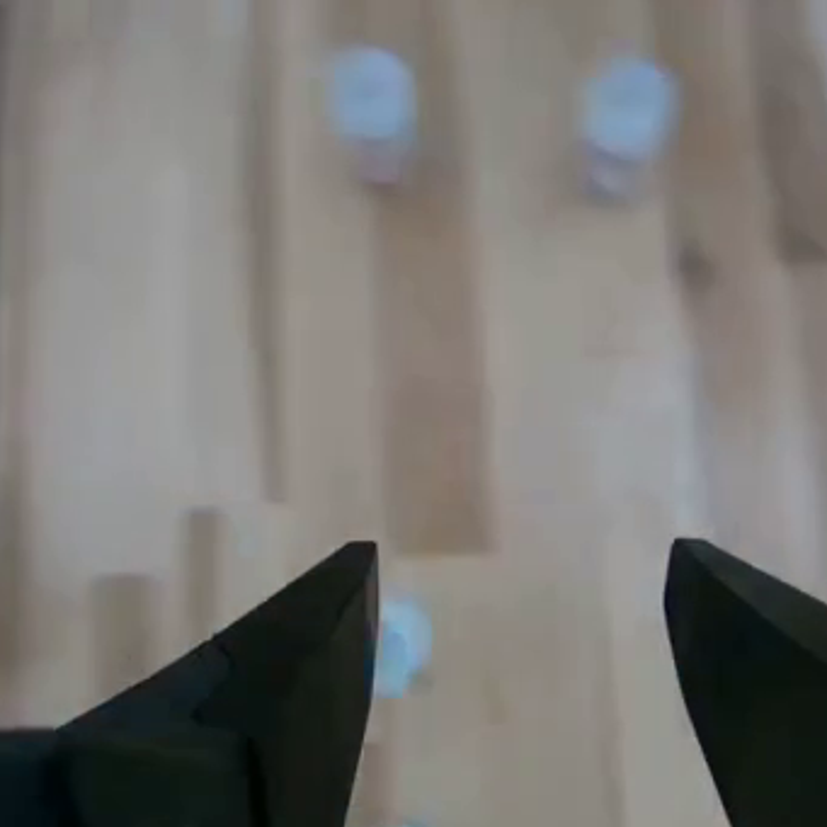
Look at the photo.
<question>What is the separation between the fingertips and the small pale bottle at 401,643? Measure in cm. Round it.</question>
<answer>~23 centimetres</answer>
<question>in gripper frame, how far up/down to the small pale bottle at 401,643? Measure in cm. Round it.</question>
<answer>14 centimetres down</answer>
